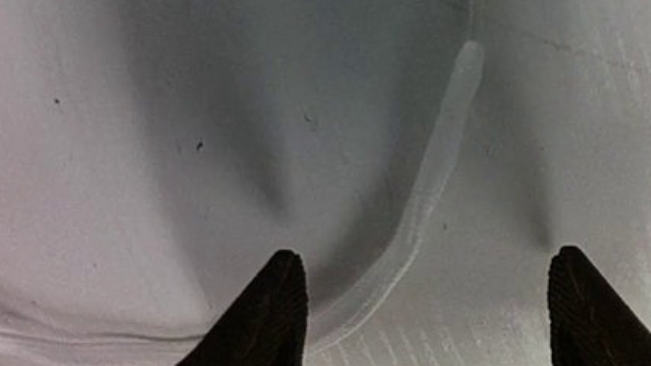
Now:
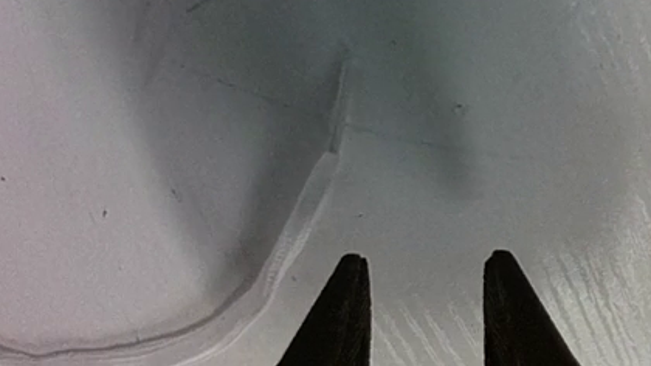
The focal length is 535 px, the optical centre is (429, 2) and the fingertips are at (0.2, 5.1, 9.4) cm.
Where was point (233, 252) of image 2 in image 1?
[373, 192]
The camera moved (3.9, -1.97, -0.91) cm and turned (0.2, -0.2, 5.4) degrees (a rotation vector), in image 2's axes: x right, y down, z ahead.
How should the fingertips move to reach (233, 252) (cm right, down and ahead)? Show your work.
In image 1: (373, 192)
Lens distortion: too large to triangulate
Estimated depth ≈ 11.2 cm
Right of the camera ≈ -4.7 cm
Down from the camera ≈ 5.9 cm
Offset = (right, down, depth) − fingertips = (-4.7, 5.9, 11.2) − (0.2, 5.1, 9.4) = (-4.9, 0.8, 1.8) cm
Between the fingers? maybe
